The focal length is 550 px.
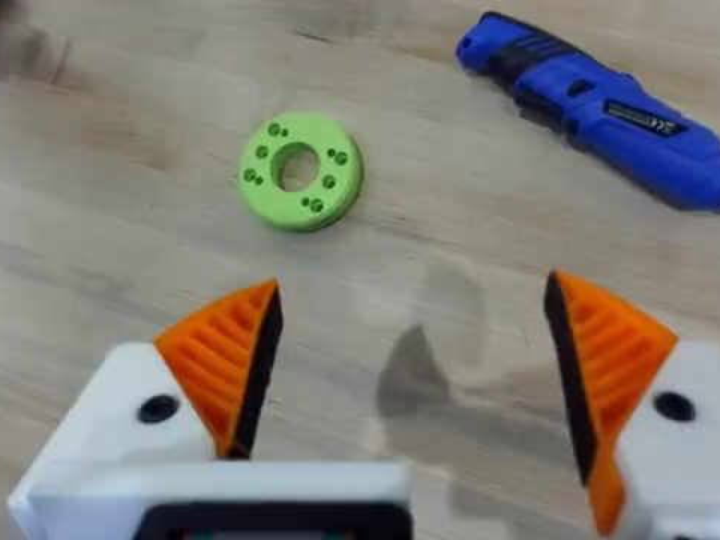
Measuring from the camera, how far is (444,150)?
1.320 ft

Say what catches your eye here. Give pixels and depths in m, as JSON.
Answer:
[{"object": "screwdriver", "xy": [603, 108], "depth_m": 0.340}, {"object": "disc", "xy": [300, 168], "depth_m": 0.420}]

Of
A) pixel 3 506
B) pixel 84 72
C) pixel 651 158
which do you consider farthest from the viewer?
pixel 84 72

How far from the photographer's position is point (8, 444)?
0.439m

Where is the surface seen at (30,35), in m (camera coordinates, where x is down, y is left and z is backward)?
(-0.209, 0.291, -0.506)

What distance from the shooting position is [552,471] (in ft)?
1.144

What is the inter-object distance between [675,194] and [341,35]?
27.7 centimetres

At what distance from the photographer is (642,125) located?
0.332 metres

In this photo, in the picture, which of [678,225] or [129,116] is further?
[129,116]

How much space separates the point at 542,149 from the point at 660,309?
0.450ft

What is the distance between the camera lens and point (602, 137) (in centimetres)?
34.5

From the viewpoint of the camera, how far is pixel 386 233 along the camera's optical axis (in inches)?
15.79

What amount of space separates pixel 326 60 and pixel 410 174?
0.392 feet

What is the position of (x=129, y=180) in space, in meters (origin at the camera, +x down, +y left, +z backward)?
(-0.072, 0.185, -0.456)

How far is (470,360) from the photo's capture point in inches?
14.64

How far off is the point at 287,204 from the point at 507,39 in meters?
0.191

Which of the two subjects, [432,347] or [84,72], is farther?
[84,72]

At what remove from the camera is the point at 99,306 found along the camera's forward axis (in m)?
0.442
